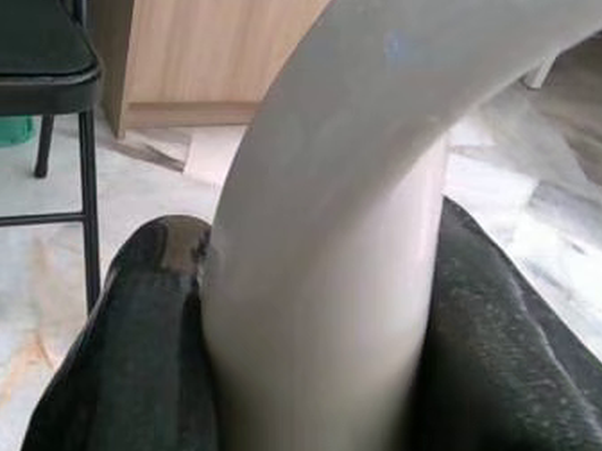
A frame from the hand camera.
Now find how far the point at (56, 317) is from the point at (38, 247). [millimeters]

151 millimeters.

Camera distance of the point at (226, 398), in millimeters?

65 millimeters.

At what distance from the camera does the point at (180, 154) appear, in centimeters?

137.7 centimeters.

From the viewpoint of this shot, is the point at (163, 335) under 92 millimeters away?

Yes.

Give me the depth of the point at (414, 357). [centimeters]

6.6 centimeters.

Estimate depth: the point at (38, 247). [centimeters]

107.2 centimeters.

